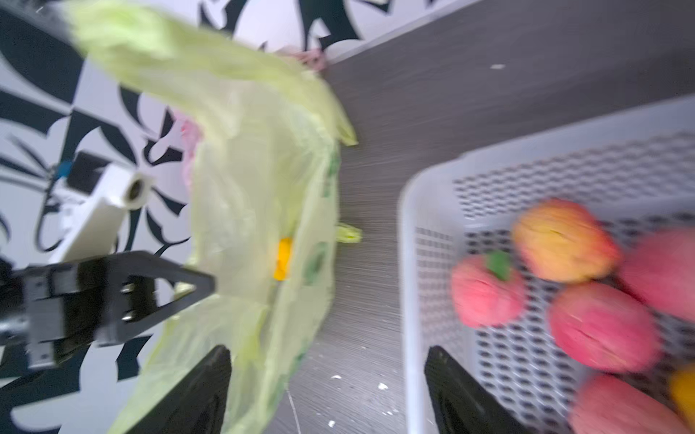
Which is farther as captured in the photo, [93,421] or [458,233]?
[93,421]

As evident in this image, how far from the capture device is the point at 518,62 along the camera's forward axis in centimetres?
30.7

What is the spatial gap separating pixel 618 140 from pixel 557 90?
156 millimetres

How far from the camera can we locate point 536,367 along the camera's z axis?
0.244 meters

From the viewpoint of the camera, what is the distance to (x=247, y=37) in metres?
0.506

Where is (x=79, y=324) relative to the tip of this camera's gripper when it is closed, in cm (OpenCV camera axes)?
(-17.7, 1.7, 7.3)

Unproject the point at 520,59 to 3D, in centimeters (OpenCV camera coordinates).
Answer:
(23.4, -18.7, 30.5)

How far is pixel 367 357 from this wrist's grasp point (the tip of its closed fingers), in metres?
0.290

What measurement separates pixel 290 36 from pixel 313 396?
619mm

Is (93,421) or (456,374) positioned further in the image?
(93,421)

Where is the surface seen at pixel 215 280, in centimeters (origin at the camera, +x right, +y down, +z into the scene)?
(-10.5, 5.1, 21.4)

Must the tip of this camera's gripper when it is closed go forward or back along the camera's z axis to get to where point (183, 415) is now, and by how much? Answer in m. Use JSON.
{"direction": "back", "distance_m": 0.027}

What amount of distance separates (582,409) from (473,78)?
354 millimetres

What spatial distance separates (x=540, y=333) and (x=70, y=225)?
43.4 cm

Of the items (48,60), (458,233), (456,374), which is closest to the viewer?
(456,374)

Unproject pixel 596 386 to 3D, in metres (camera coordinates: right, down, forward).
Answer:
(0.219, 0.131, 0.203)

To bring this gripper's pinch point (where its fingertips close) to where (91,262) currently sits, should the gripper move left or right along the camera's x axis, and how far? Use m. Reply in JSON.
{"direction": "left", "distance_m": 0.174}

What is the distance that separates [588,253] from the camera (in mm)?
197

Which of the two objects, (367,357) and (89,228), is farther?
(367,357)

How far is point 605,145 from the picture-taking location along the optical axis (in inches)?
6.65

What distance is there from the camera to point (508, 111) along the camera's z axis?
0.302 m

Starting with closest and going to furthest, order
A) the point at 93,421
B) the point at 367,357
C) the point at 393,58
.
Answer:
the point at 367,357 < the point at 393,58 < the point at 93,421

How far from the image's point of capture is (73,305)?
0.165 metres

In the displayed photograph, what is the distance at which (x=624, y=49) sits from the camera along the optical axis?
0.251 meters

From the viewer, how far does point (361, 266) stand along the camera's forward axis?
0.381m

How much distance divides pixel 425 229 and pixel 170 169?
0.723 metres

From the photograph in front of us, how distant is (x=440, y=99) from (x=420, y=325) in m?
0.298
